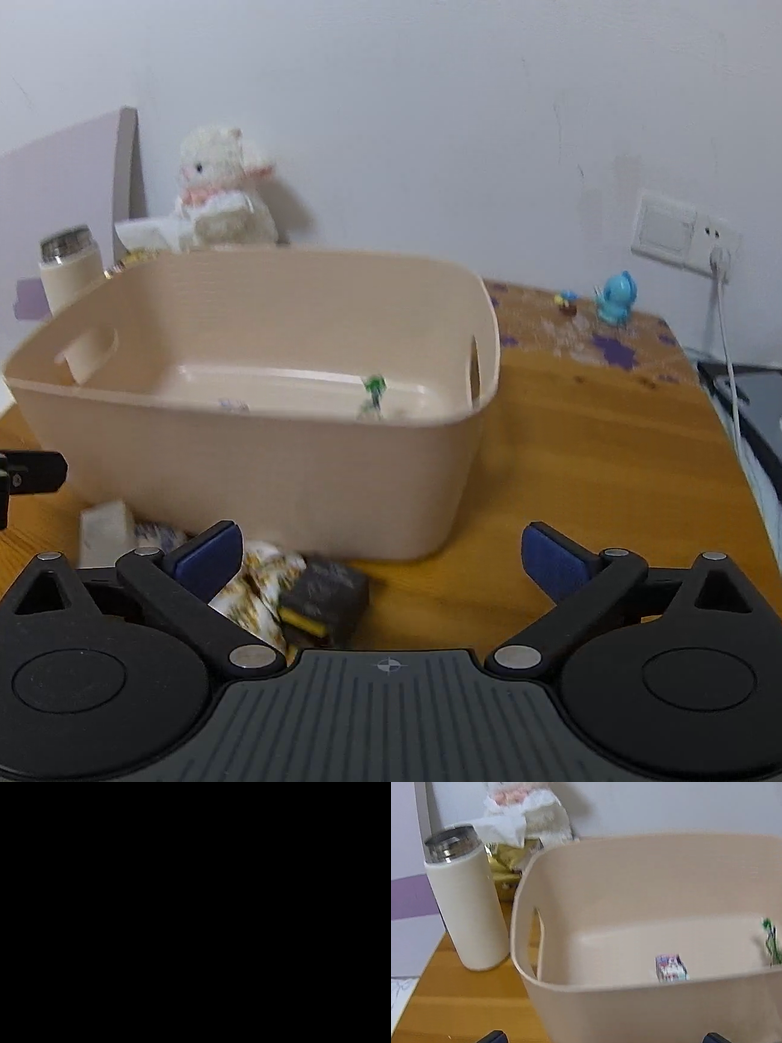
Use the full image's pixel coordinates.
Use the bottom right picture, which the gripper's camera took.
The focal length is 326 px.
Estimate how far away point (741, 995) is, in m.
0.18
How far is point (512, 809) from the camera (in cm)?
46.5
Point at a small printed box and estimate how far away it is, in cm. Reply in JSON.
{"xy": [671, 968], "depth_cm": 30.4}
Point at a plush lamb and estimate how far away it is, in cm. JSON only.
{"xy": [523, 791], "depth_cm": 46.6}
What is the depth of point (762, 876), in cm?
35.0
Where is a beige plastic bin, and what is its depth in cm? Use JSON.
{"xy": [693, 1005], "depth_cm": 17.9}
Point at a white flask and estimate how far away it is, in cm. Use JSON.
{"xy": [466, 904], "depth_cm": 29.8}
